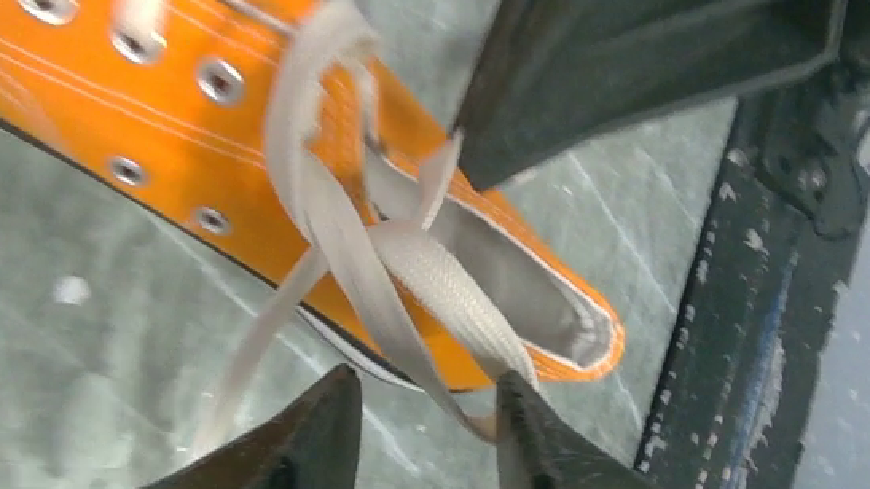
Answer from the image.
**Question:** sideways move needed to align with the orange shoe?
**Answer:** Close to 6.0cm to the left.

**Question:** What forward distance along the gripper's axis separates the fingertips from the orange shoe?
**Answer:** 4.4cm forward.

